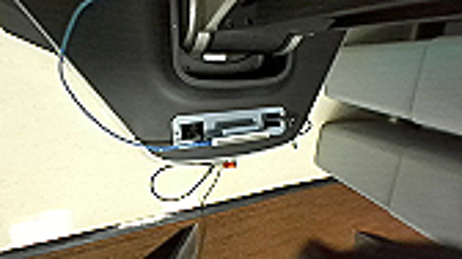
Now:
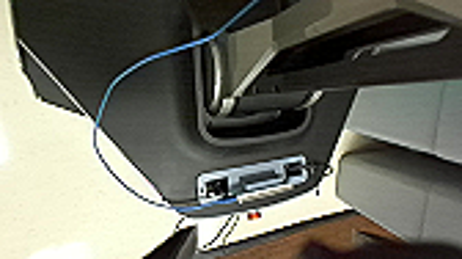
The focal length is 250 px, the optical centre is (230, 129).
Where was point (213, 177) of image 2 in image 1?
[188, 120]
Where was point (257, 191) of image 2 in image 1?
[233, 136]
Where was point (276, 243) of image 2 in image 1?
[255, 206]
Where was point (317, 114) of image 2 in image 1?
[298, 63]
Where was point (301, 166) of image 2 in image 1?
[279, 118]
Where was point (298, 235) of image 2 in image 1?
[277, 199]
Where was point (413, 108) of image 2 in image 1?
[394, 74]
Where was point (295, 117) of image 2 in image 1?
[276, 63]
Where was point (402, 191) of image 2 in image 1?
[377, 156]
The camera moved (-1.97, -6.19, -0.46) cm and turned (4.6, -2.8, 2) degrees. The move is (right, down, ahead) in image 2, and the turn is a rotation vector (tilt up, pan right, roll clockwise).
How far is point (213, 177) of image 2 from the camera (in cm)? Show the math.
Match in image 1: (188, 120)
Lens distortion: small
Corrected for the turn = (188, 120) rotated by (-4.6, 2.8, -2) degrees = (201, 141)
Shift in y = 141 - 177 = -36 px
Pixels from centre = 141 - 129 = 12 px
Depth = (focal length * move down - pixels from centre * move ahead) / shift = (250 * (-6.19) - 12 * (-0.46)) / (-36) = (-1547.5 - (-5.52)) / (-36) = -1541.98 / (-36) = 42.8 cm
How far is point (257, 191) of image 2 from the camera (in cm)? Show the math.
Match in image 1: (233, 136)
Lens distortion: small
Corrected for the turn = (233, 136) rotated by (-4.6, 2.8, -2) degrees = (246, 156)
Shift in y = 156 - 191 = -35 px
Pixels from centre = 156 - 129 = 27 px
Depth = (focal length * move down - pixels from centre * move ahead) / shift = (250 * (-6.19) - 27 * (-0.46)) / (-35) = (-1547.5 - (-12.42)) / (-35) = -1535.08 / (-35) = 43.9 cm
